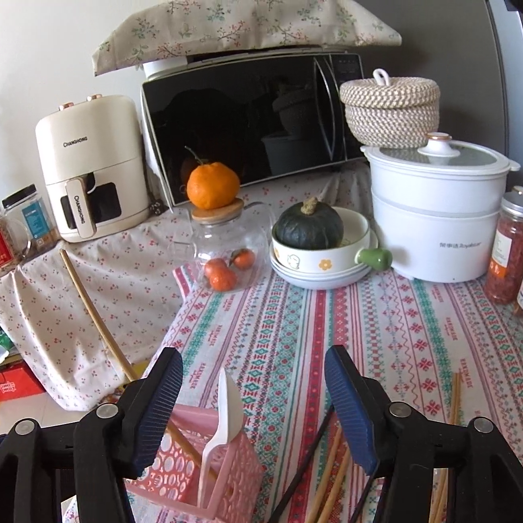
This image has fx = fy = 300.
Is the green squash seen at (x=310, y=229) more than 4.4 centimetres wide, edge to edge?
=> Yes
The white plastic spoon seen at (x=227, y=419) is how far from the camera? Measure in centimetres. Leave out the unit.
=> 14.9
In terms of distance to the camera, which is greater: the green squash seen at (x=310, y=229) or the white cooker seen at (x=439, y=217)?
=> green squash
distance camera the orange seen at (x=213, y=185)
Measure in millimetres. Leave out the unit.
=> 427
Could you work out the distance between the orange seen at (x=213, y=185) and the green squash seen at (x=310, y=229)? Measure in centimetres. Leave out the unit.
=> 15.6
